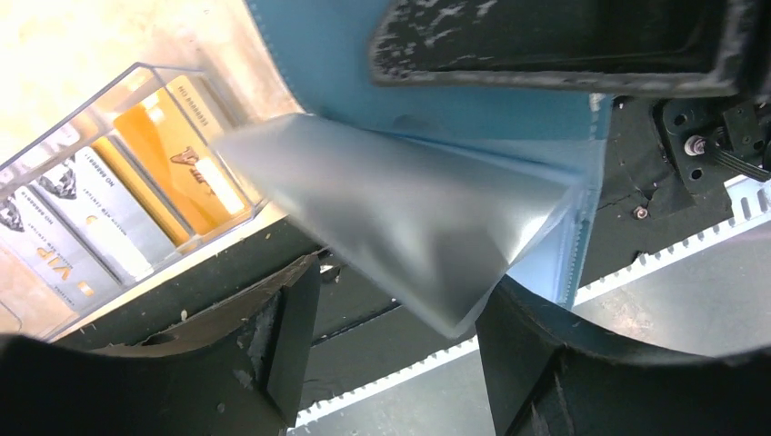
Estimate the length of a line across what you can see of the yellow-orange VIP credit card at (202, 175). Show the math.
Real size: about 8.6 cm
Edge pixels: (149, 96), (232, 220)
Size in the image = sqrt((232 - 149)^2 + (220 - 96)^2) = 149 px
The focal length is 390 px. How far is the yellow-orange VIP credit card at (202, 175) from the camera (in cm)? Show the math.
Distance from the camera = focal length * real size / size in the image = 390 * 8.6 / 149 = 22.5 cm
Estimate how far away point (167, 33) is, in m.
0.241
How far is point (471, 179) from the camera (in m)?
0.109
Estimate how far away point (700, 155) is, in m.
0.257
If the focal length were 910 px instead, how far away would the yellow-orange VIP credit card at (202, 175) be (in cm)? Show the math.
Distance from the camera = focal length * real size / size in the image = 910 * 8.6 / 149 = 52.5 cm
